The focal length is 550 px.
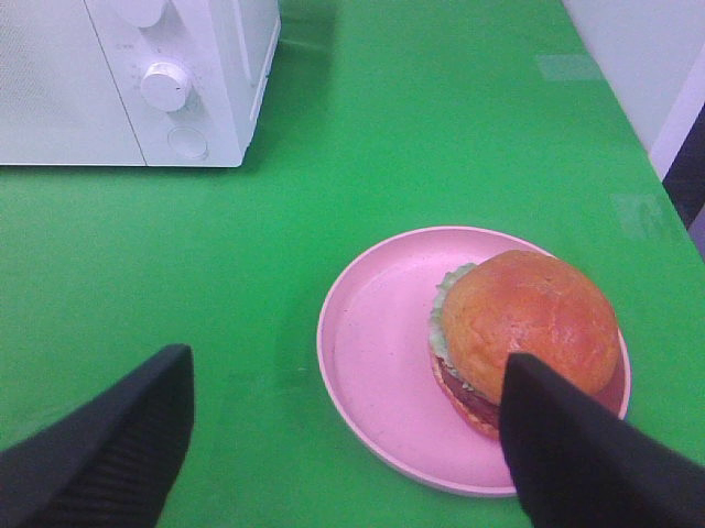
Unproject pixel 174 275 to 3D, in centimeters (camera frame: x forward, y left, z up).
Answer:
(45.3, 14.6, -2.6)

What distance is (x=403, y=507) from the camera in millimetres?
332

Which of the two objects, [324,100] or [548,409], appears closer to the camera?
[548,409]

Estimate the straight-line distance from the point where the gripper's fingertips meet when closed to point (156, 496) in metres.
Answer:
0.043

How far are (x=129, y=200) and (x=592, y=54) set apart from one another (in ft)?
1.832

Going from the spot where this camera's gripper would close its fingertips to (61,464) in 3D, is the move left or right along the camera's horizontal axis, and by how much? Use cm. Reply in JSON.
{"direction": "left", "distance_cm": 3.7}

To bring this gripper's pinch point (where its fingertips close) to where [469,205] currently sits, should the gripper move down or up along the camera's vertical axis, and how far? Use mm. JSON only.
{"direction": "up", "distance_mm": 67}

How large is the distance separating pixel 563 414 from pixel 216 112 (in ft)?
1.428

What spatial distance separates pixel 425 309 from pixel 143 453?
34.6cm

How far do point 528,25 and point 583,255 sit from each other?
1.299ft

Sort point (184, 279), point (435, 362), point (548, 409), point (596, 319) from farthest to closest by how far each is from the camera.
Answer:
point (184, 279), point (435, 362), point (596, 319), point (548, 409)

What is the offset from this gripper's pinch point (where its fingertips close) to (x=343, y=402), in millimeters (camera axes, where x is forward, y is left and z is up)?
(252, 7, -75)

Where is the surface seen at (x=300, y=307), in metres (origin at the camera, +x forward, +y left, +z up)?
(0.430, 0.041, -0.049)

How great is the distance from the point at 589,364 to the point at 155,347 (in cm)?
29.4

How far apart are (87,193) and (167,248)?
114mm

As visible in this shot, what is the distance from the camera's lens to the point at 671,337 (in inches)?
16.04

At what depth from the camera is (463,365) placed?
32.8 centimetres

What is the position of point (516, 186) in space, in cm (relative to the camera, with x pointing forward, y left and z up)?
(51.9, -15.3, 5.5)

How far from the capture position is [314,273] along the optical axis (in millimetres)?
452

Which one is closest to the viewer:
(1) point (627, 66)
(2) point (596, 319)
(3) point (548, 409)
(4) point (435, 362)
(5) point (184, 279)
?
(3) point (548, 409)

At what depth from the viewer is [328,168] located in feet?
1.768

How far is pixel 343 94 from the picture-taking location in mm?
625

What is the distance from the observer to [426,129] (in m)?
0.580

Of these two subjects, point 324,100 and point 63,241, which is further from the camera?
point 324,100

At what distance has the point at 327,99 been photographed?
0.619 meters

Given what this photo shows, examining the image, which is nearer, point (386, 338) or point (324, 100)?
point (386, 338)

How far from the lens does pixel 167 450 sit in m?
0.102
